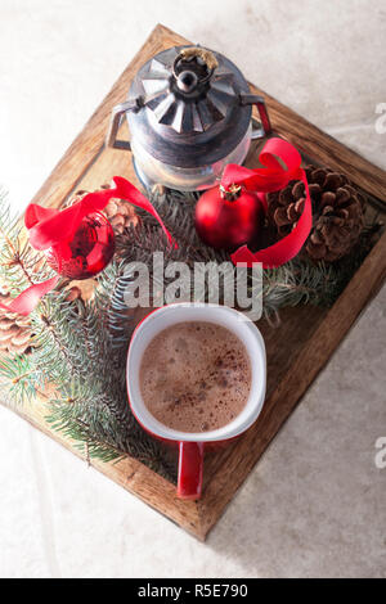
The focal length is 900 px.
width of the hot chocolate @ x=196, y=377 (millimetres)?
roughly 75 millimetres
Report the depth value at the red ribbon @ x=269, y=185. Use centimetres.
Maybe 58.4 centimetres.
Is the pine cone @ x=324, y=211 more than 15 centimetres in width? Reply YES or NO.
NO.
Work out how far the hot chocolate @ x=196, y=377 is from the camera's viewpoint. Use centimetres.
Estimated at 60.3 centimetres.
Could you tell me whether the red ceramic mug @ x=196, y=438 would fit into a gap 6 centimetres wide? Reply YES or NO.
NO.
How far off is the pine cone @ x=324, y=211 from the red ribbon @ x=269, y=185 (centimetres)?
~4.6 centimetres
